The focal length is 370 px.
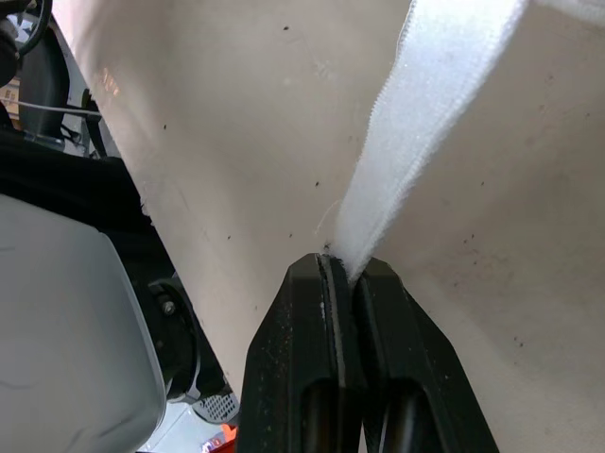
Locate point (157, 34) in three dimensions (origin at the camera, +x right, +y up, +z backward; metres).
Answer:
(-0.083, 0.110, -0.209)

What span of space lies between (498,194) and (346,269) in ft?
0.138

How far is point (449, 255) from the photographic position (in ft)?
0.316

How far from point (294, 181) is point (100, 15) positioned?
22.6cm

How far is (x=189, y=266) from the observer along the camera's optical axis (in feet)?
0.593

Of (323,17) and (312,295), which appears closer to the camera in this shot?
(312,295)

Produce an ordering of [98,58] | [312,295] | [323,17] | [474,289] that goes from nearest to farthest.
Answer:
[312,295] → [474,289] → [323,17] → [98,58]

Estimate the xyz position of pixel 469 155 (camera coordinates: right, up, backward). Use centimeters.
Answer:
(4.2, 1.8, -9.3)

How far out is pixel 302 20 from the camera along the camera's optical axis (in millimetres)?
138

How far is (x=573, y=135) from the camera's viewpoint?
8.2cm

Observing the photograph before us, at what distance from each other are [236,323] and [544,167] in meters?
0.122

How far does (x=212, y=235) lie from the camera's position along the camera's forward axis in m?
0.168

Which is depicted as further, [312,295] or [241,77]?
[241,77]

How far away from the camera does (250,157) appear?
153mm

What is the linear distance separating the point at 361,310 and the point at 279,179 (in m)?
0.083

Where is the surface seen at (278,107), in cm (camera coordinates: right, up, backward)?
(-1.0, 4.7, -14.4)

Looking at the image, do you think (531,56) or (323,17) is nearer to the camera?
(531,56)

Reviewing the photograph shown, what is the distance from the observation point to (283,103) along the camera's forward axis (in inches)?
5.61

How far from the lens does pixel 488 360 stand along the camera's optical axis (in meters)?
0.090

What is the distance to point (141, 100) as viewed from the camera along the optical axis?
0.220m

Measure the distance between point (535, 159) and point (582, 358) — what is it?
0.045 meters

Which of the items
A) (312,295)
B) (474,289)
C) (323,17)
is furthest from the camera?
(323,17)
